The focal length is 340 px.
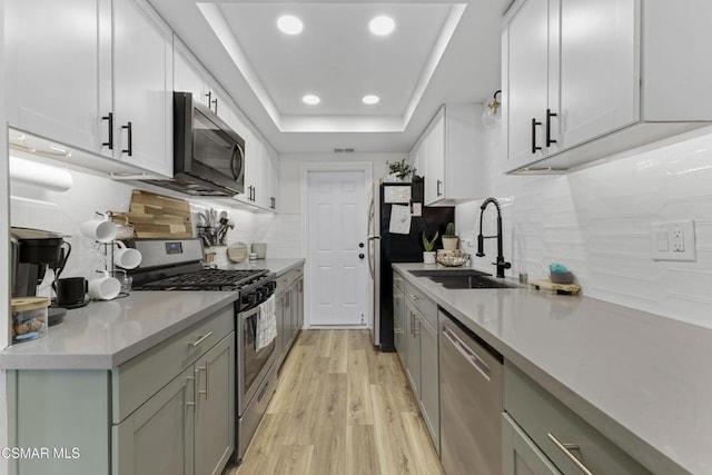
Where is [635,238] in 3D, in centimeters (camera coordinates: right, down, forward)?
(103, 0, 125)

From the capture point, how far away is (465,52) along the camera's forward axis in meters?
1.98

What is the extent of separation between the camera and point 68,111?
1.13 meters

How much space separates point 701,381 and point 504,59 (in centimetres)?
152

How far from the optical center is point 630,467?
1.77ft

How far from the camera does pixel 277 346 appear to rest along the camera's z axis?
2684mm

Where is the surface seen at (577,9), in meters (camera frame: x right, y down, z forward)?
(0.74, -0.76, 1.12)

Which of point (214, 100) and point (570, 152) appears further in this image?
point (214, 100)

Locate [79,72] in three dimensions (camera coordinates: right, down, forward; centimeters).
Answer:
(-97, -58, 119)

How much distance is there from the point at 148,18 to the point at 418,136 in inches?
106

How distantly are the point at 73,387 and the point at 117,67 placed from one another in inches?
48.1

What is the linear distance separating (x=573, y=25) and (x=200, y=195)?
230 cm

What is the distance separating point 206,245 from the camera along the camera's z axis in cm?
278

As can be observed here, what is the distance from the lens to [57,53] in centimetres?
109

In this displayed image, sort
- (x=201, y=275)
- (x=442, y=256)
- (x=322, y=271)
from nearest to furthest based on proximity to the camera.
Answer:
(x=201, y=275), (x=442, y=256), (x=322, y=271)

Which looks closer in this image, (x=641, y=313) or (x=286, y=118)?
(x=641, y=313)

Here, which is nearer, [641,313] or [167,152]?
[641,313]

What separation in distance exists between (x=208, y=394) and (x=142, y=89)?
1.38 meters

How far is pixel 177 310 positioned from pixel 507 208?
2.09m

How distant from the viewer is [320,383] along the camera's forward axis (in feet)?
8.90

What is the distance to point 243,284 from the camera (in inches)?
72.9

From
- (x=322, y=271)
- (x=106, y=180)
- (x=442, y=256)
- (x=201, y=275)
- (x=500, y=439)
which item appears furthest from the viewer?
(x=322, y=271)

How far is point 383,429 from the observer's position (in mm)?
2066
